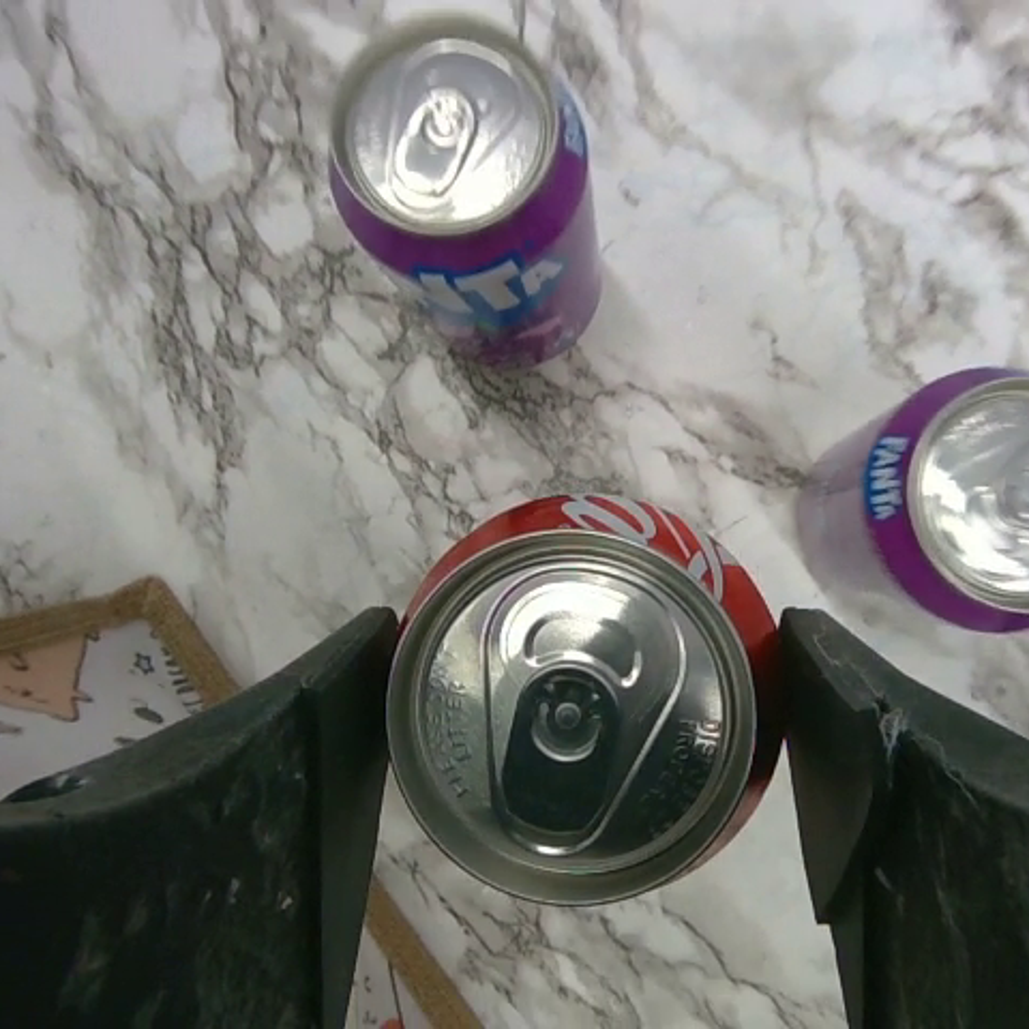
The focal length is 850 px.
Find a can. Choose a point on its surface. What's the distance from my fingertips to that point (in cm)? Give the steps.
Where the fingertips would meet: at (593, 622), depth ≈ 14.9 cm
Can: at (459, 170), depth ≈ 19.6 cm
Ahead = object depth - fingertip depth = 19.6 - 14.9 = 4.7 cm
Right of the fingertips ≈ -3.3 cm
Down from the fingertips ≈ -9.9 cm
Straight-line distance = √(ahead² + right² + down²) = √(4.7² + (-3.3)² + (-9.9)²) = 11.4 cm
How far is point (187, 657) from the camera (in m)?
0.298
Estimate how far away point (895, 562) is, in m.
0.200
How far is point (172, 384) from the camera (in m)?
0.309
